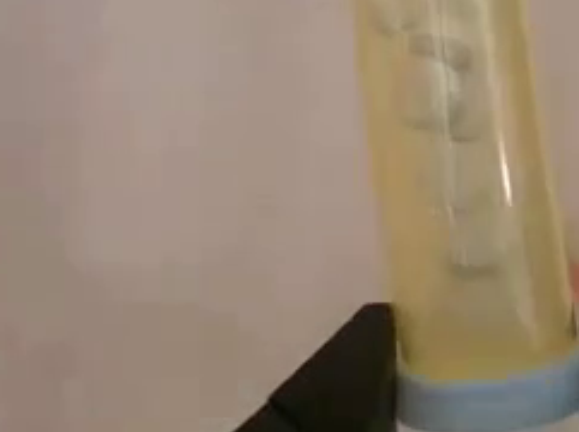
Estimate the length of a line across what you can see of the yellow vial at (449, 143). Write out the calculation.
Actual span: about 2.3 cm
Edge pixels: (371, 156), (542, 128)
Span in the image = sqrt((542 - 371)^2 + (156 - 128)^2) = 173 px
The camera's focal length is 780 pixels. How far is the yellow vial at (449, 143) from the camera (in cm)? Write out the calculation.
Distance = focal length * actual span / span in the image = 780 * 2.3 / 173 = 10.4 cm
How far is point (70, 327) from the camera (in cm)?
19.0
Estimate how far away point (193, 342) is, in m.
0.19
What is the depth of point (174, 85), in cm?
19.7
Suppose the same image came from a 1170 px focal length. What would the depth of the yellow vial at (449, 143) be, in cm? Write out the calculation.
Distance = focal length * actual span / span in the image = 1170 * 2.3 / 173 = 15.6 cm
